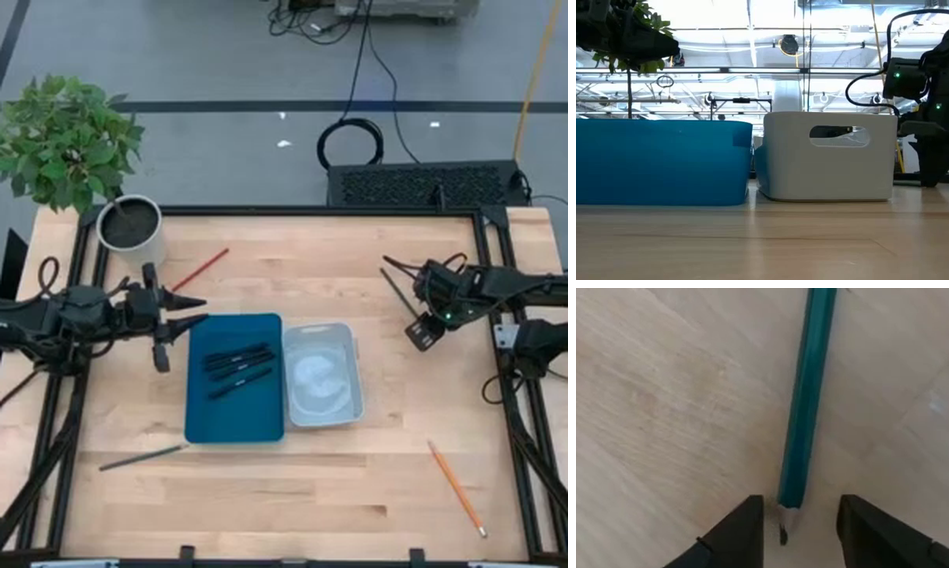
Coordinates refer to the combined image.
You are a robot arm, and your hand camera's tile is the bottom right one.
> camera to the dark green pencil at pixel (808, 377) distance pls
Approximately 9.6 centimeters.
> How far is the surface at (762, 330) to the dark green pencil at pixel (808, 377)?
Approximately 1.8 centimeters.
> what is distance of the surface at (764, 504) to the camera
Approximately 10.4 centimeters.
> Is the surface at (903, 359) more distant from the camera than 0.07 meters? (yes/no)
Yes.
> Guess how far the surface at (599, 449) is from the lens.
Approximately 11.0 centimeters.
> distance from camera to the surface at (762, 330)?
Approximately 10.0 centimeters.
